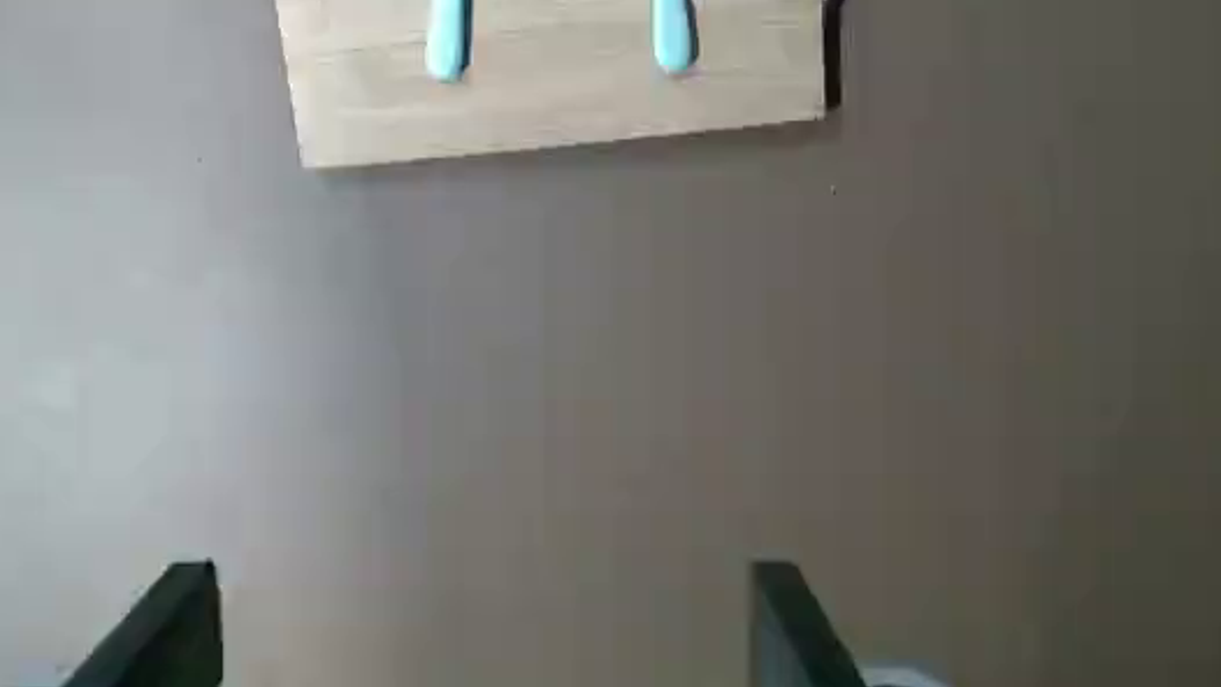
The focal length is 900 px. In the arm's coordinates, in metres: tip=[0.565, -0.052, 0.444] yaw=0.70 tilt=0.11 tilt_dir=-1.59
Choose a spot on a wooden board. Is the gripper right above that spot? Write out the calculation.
Wooden board: pixel (562, 70)
Going straight down, the gripper lands at: (581, 202)
Offset right in the picture ≈ -0.011 m
Offset up in the picture ≈ 0.084 m
Picture right, in the arm's axes = (cos(yaw), sin(yaw)) = (cos(0.70), sin(0.70)) = (0.765, 0.644)
Picture up, in the arm's axes = (-sin(yaw), cos(yaw)) = (-0.644, 0.765)
Move = offset right × picture right + offset up × picture up = -0.011 × (0.765, 0.644) + 0.084 × (-0.644, 0.765) = (-0.063, 0.057) m
Target = tip + move = (0.565, -0.052) + (-0.063, 0.057) = (0.502, 0.005) m
Length of the move = √((-0.063)² + 0.057²) = 0.085 m
Lined up (within 0.02 m)? 0.085 ≥ 0.02, so no
